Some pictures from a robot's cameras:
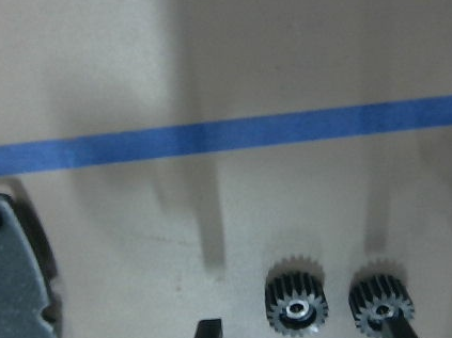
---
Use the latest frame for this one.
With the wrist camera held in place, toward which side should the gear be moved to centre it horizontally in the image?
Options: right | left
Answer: left
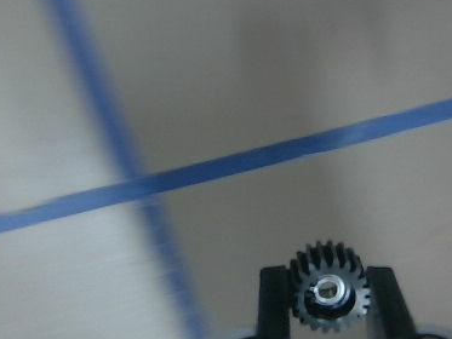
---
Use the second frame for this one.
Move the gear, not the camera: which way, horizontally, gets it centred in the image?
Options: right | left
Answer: left
